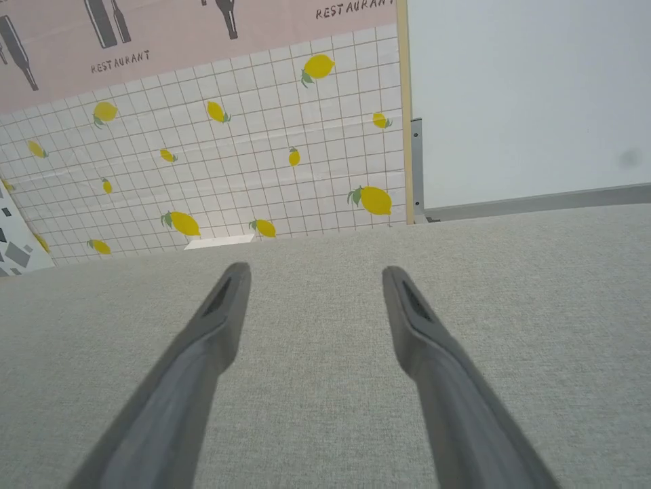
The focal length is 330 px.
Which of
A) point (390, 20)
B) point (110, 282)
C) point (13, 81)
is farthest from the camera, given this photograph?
point (13, 81)

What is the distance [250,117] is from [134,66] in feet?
0.97

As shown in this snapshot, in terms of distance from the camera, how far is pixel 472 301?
0.928 ft

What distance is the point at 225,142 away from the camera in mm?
811

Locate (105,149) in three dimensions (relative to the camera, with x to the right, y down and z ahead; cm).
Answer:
(-58.2, -25.1, 84.3)

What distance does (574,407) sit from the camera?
0.20m

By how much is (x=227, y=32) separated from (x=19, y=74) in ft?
1.85

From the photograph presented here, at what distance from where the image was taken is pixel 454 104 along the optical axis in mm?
857

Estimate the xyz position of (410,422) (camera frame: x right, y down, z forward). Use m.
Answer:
(0.050, 0.105, 0.202)

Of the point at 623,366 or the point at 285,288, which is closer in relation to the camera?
the point at 623,366

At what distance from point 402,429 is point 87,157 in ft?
3.32

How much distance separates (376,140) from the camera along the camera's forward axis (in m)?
0.78

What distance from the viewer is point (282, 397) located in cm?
22.3

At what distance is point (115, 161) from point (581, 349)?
1.01m

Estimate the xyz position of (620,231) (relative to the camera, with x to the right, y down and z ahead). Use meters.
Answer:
(0.295, -0.013, 0.348)

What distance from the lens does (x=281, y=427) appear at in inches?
8.11

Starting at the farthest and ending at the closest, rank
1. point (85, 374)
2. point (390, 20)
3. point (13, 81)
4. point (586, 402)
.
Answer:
point (13, 81), point (390, 20), point (85, 374), point (586, 402)

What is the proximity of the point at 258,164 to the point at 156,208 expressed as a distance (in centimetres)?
33.5

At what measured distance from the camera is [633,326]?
0.24 meters

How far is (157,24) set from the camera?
70.1 centimetres

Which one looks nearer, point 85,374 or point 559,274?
point 85,374

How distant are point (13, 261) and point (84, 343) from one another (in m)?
1.12

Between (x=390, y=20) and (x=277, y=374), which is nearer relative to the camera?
(x=277, y=374)
